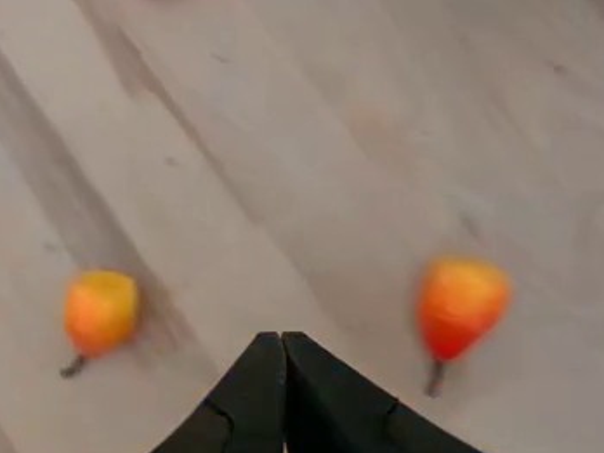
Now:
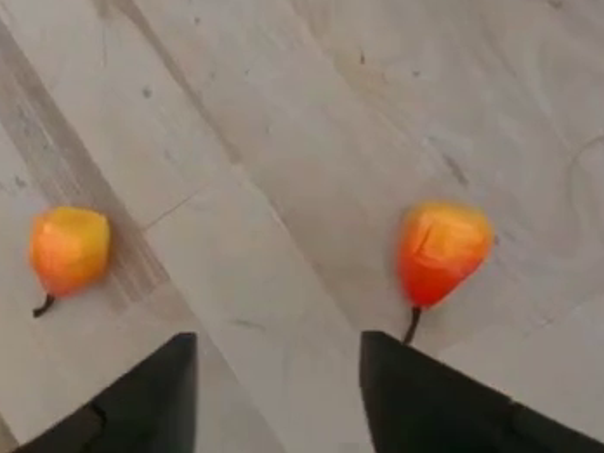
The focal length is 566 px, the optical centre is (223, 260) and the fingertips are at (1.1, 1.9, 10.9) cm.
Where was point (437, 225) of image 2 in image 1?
[455, 281]
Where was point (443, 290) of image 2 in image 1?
[465, 344]
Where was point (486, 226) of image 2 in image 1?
[503, 280]
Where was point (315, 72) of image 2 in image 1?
[329, 137]
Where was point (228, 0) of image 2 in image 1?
[247, 75]
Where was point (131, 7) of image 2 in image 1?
[155, 85]
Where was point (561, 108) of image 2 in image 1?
[568, 163]
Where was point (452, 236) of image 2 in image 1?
[471, 293]
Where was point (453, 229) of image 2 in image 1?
[472, 286]
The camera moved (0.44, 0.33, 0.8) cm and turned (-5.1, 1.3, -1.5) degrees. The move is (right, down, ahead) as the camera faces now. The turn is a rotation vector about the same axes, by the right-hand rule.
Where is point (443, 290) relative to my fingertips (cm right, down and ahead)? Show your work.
Match in image 1: (465, 344)
Lens distortion: small
Corrected for the turn = (465, 344) rotated by (5.1, -1.3, 1.5) degrees = (446, 299)
Shift in y = 299 − 290 = 9 px, too small to triangulate
Estimated depth ≈ 18.4 cm
Right of the camera = (x − centre x) × depth ÷ focal length = (443 − 223) × 18.4 ÷ 566 = 7.2 cm
Down from the camera = (y − centre y) × depth ÷ focal length = (290 − 260) × 18.4 ÷ 566 = 1.0 cm
From the fingertips = (right, down, depth) − fingertips = (7.2, 1.0, 18.4) − (1.1, 1.9, 10.9) = (6.1, -0.9, 7.5) cm
Is that point where the fingertips would close? no
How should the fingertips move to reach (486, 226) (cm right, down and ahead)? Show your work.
Match in image 1: (503, 280)
Lens distortion: small
Corrected for the turn = (503, 280) rotated by (5.1, -1.3, 1.5) degrees = (487, 237)
Shift in y = 237 − 226 = 11 px
Pixels from centre = 237 − 260 = -23 px
Depth = (focal length × move down − pixels from centre × move ahead) ÷ shift = (566 × 0.33 − (-23) × 0.8) ÷ 11 = (186.78 − (-18.4)) ÷ 11 = 205.18 ÷ 11 = 18.7 cm
Right of the camera = (x − centre x) × depth ÷ focal length = (486 − 223) × 18.7 ÷ 566 = 8.7 cm
Down from the camera = (y − centre y) × depth ÷ focal length = (226 − 260) × 18.7 ÷ 566 = -1.1 cm
From the fingertips = (right, down, depth) − fingertips = (8.7, -1.1, 18.7) − (1.1, 1.9, 10.9) = (7.6, -3.0, 7.8) cm
Is that point where the fingertips would close? no
